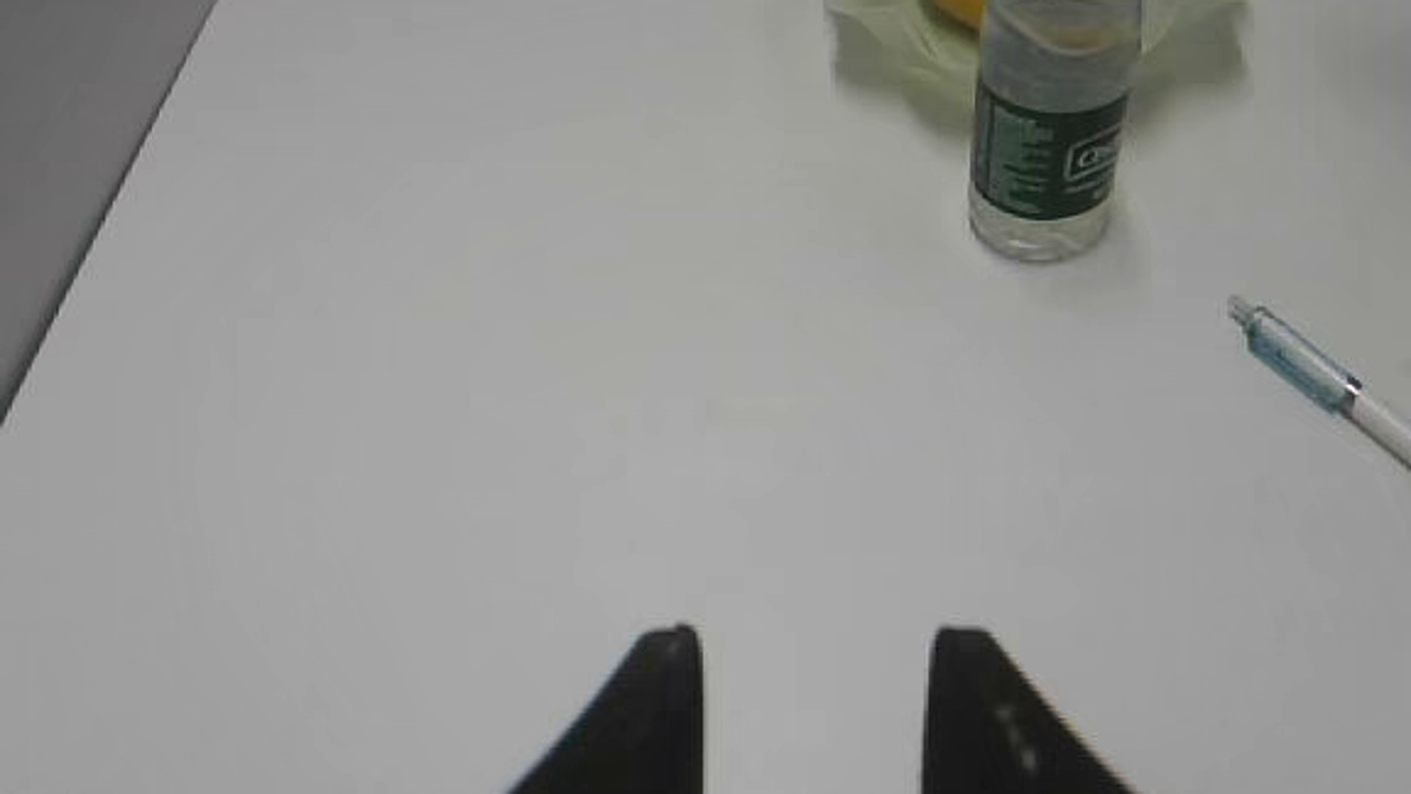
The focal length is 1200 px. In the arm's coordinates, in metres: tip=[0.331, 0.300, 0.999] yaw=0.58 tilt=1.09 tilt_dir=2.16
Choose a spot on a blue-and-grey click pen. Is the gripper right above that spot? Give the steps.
Blue-and-grey click pen: at (1399, 437)
Spot straight below the gripper: below the image
Gap right in the image: about 0.209 m
Gap up in the image: about 0.216 m
Image right, in the arm's axes = (cos(yaw), sin(yaw)) = (cos(0.58), sin(0.58)) = (0.836, 0.548)
Image up, in the arm's axes = (-sin(yaw), cos(yaw)) = (-0.548, 0.836)
Move = gap right * image right + gap up * image up = 0.209 * (0.836, 0.548) + 0.216 * (-0.548, 0.836) = (0.056, 0.295) m
Target = tip + move = (0.331, 0.300) + (0.056, 0.295) = (0.387, 0.595) m
Length of the move = sqrt(0.056^2 + 0.295^2) = 0.300 m
Lined up (within 0.02 m)? 0.300 >= 0.02, so no
